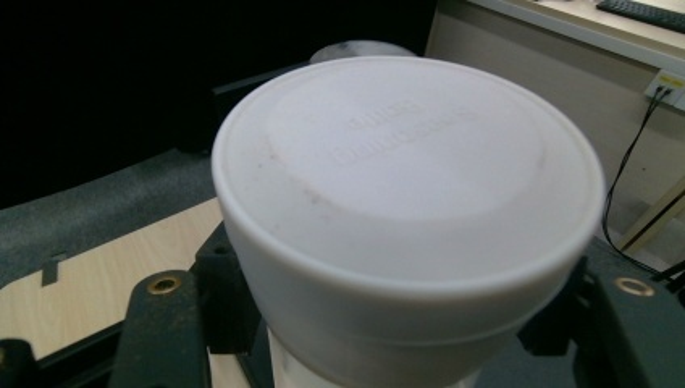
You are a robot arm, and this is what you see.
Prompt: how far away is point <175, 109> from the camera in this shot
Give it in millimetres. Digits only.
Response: 1363

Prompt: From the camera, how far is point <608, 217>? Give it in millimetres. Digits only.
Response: 1431

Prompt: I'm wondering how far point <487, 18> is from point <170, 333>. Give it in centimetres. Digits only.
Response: 172.5

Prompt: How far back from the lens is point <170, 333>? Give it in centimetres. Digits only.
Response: 5.9

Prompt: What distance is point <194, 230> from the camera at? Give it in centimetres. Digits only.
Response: 59.7

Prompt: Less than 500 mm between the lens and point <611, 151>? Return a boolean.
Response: False

